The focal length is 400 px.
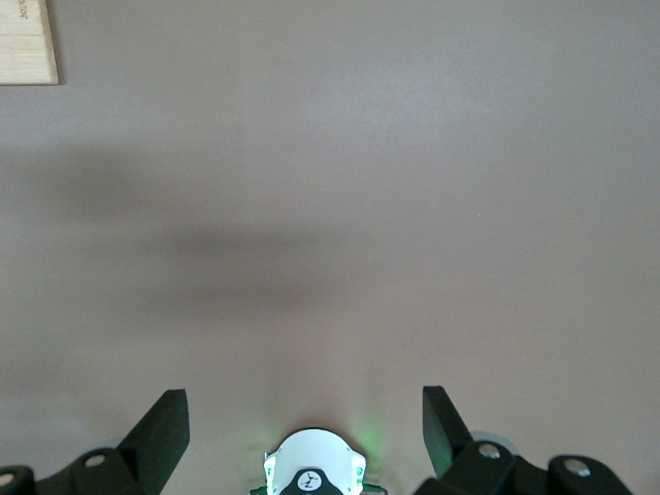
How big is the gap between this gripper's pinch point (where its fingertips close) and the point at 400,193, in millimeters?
507

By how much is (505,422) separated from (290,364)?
0.41 m

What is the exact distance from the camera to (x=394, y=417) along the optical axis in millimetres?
727

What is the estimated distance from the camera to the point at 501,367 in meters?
0.70

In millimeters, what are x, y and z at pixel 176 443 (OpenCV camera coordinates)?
(-55, 69, 139)

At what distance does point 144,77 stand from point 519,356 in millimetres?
763

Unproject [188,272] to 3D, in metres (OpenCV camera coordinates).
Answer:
(-0.243, 0.040, 0.670)

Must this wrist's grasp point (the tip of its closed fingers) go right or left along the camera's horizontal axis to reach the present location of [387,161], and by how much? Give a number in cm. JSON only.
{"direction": "right", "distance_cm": 9.6}

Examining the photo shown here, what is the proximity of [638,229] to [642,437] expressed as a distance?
394mm

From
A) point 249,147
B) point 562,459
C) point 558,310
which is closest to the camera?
point 562,459

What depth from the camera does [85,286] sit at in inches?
26.74

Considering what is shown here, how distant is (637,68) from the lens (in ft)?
1.92

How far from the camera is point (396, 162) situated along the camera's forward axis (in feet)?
2.04

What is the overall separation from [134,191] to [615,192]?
0.77 metres

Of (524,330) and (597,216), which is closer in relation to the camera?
(597,216)

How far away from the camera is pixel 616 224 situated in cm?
63.7

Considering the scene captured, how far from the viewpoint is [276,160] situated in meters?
0.62

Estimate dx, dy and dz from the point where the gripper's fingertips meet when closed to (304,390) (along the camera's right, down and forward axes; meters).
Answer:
(-0.039, 0.195, 0.554)

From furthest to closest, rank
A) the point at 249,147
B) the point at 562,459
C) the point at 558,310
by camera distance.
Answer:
1. the point at 558,310
2. the point at 249,147
3. the point at 562,459

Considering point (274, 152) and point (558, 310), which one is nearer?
point (274, 152)

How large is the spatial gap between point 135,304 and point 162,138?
0.29 metres

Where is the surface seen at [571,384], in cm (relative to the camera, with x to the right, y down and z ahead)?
(42.5, 24.0, 70.3)

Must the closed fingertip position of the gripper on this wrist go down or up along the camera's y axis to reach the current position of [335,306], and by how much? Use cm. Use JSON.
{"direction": "down", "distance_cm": 3.8}

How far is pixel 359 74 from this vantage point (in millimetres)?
594

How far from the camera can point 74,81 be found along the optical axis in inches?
23.76

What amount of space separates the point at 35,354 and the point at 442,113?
81.2 cm
